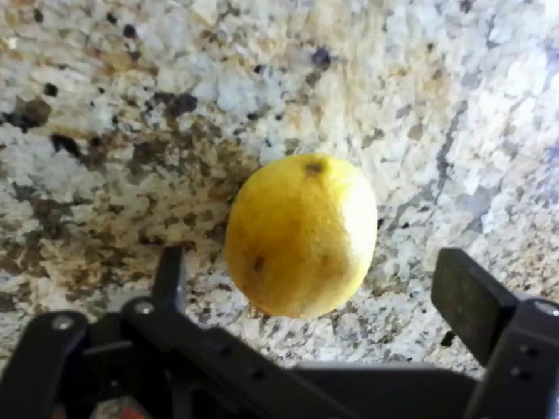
Not the length, the width: how wide is the lemon? 2.2 inches
what depth is the lemon at 6.4 inches
